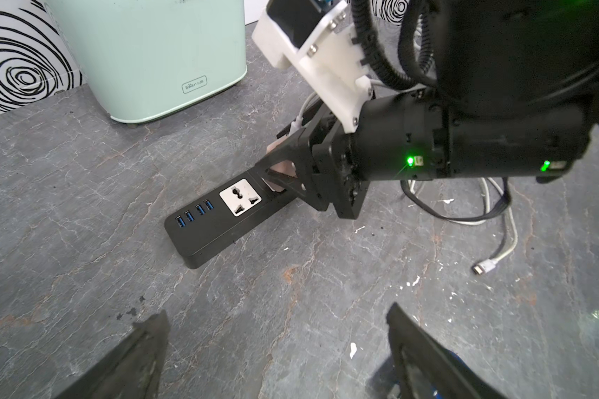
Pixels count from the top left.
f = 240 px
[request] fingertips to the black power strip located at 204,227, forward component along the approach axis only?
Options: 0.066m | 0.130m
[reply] 0.130m
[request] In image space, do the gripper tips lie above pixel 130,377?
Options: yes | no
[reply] yes
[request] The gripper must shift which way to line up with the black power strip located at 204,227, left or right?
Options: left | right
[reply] left
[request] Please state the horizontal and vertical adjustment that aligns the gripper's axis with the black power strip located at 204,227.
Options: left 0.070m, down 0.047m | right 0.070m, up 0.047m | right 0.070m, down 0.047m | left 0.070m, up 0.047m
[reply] left 0.070m, down 0.047m
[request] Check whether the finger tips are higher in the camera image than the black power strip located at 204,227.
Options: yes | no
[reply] no
